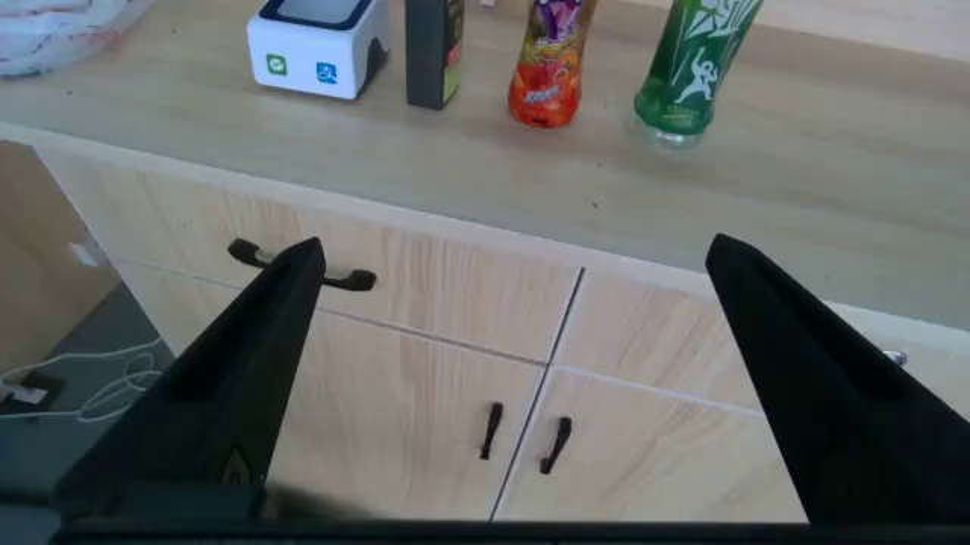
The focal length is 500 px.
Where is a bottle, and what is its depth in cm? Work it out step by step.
Pixel: (547, 80)
Edges: (520, 55), (581, 66)
Apparent span = √((581 - 520)² + (66 - 55)²) = 62 px
Physical span ≈ 5.2 cm
Depth = focal length · physical span / apparent span = 500 · 5.2 / 62 = 41.9 cm
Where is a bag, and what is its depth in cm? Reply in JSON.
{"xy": [55, 31], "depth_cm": 41.9}
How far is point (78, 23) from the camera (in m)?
0.42
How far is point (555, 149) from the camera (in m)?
0.44
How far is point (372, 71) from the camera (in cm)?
48.0
